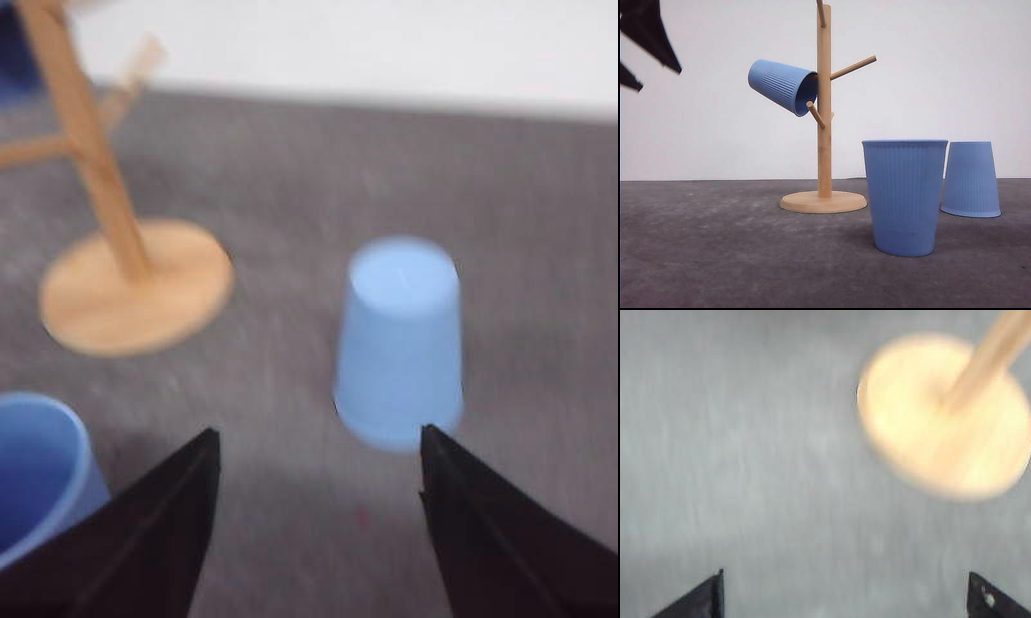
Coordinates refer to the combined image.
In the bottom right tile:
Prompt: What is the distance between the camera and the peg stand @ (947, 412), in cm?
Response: 39.8 cm

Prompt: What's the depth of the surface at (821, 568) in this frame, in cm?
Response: 32.4 cm

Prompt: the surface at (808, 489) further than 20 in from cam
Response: no

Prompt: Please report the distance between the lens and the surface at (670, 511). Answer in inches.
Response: 12.6 in

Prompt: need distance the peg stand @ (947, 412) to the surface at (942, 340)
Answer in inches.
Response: 3.2 in

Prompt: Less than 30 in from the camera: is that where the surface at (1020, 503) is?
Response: yes

